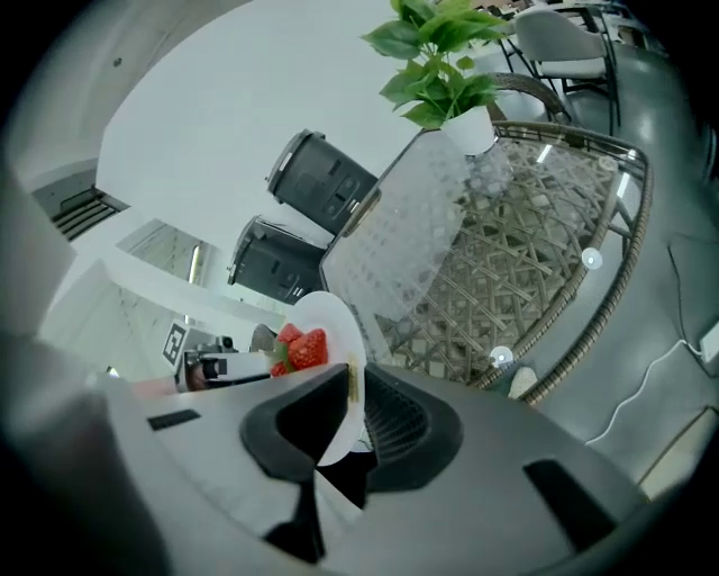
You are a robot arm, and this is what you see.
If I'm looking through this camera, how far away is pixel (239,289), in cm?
371.2

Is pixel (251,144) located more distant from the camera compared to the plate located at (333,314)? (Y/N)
Y.

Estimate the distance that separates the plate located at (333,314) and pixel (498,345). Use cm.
19.6

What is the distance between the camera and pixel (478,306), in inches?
7.9

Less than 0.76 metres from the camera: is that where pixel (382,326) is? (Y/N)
Y.

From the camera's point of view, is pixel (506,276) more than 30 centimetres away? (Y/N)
N.

